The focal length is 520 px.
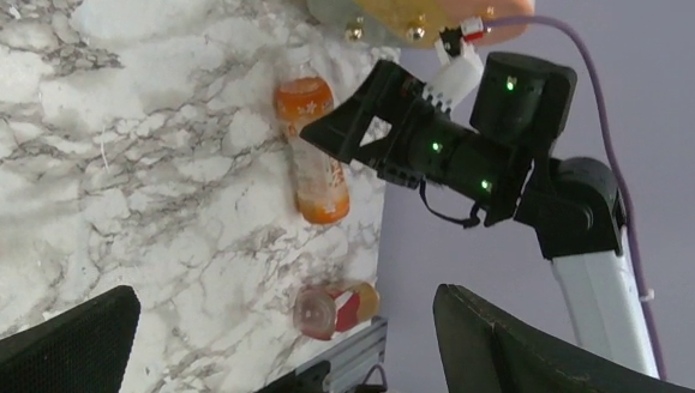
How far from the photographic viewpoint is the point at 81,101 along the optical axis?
0.394 m

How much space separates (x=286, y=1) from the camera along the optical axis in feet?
1.989

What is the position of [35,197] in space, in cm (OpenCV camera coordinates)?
(-23.2, 0.0, 36.9)

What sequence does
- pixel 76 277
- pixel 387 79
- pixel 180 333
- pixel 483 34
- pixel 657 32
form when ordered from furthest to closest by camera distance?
1. pixel 657 32
2. pixel 483 34
3. pixel 180 333
4. pixel 387 79
5. pixel 76 277

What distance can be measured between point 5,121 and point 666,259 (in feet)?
2.703

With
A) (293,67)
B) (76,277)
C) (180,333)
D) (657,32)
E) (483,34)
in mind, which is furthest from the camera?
(657,32)

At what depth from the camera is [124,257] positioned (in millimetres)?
445

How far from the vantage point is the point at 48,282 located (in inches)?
15.14

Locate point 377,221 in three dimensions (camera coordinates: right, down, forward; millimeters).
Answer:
(50, 44, 913)

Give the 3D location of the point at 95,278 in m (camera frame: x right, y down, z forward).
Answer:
(-0.214, 0.070, 0.423)

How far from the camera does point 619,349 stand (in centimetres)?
45.0

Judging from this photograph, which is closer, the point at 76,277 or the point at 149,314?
the point at 76,277

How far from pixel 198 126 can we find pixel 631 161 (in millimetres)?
622

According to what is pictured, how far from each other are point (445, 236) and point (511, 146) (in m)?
0.495

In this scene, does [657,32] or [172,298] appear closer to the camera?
[172,298]

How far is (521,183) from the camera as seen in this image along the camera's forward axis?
1.467ft

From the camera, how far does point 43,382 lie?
3.53 inches

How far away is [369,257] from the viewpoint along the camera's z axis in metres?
0.901

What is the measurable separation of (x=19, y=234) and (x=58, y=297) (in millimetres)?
63

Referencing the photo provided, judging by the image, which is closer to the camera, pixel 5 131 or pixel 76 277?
pixel 5 131

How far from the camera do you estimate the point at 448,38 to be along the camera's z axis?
0.502 meters

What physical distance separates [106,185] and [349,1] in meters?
0.314

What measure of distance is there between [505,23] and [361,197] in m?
0.371
